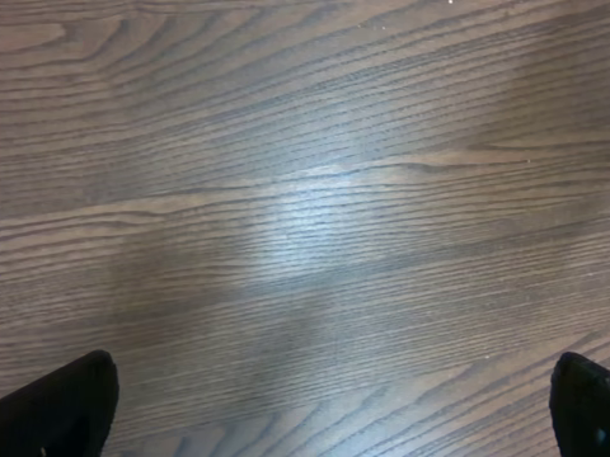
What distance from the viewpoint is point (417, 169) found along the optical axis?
30.6 centimetres

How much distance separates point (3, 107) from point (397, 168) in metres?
0.265

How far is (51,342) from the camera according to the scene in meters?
0.271

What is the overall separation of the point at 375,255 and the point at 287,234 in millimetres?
66

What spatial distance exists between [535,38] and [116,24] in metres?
0.316

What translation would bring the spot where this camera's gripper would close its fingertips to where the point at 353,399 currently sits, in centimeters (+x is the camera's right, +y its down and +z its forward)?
(3.1, 8.9, 19.9)

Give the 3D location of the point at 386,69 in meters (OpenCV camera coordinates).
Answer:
(0.062, -0.119, 0.305)

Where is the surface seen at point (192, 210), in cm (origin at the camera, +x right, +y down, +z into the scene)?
(-7.6, -1.2, 28.5)

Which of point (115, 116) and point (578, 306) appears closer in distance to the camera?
point (115, 116)

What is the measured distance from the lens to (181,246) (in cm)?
28.3

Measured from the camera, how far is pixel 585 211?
32.2 centimetres

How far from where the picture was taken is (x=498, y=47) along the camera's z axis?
1.042 ft

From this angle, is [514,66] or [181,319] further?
[514,66]

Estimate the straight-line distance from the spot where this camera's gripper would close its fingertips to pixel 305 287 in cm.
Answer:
19.7

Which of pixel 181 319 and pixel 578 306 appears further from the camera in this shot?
pixel 578 306

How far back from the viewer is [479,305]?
30.8 cm

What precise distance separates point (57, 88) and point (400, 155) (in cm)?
23.7

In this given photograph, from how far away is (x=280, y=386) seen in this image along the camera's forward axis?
0.944 feet

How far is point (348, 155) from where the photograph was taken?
299mm

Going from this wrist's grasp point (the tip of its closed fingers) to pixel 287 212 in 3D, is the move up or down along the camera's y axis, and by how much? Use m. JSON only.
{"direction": "up", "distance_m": 0.045}

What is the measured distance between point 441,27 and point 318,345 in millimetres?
258

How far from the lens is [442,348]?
303 mm

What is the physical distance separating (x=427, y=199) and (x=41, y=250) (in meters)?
0.265

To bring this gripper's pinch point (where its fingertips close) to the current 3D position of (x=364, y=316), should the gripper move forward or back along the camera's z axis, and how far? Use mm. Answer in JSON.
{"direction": "forward", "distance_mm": 201}

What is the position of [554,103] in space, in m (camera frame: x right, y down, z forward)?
(0.203, -0.102, 0.322)
